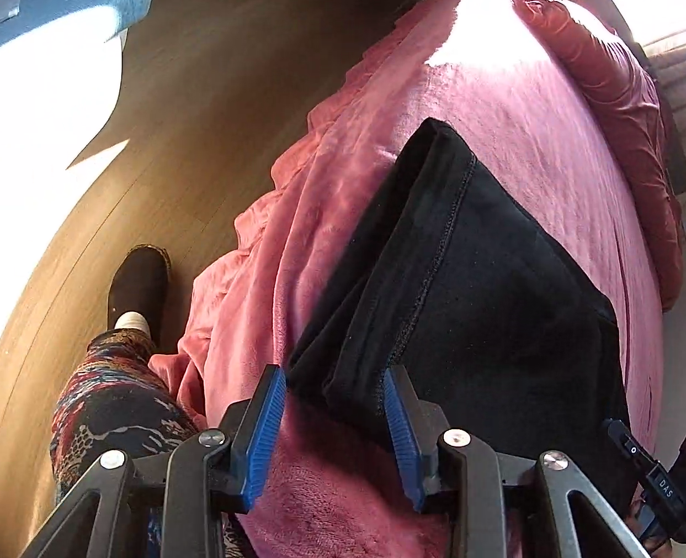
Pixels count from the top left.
Q: Depth estimate for the surface at (336, 253), please. In centimeters, please. Answer in a sentence.
A: The camera sees the surface at (336, 253) at a depth of 21.0 centimeters.
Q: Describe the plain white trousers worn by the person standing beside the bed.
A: The trousers aren't plain white; they are dark with a multicoloured pattern.
Q: I'd like the distance from the camera to the black pants located at (480, 283). In centimeters, please. Answer in a sentence.
A: The black pants located at (480, 283) are at a depth of 21.2 centimeters.
Q: How much distance separates the camera from the pink blanket located at (536, 129)? In centimeters, please. Answer in a sentence.
A: The camera is separated from the pink blanket located at (536, 129) by 39.9 centimeters.
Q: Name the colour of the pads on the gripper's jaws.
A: Blue
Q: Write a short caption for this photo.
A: A gripper reaches toward a folded dark garment lying on a bed.
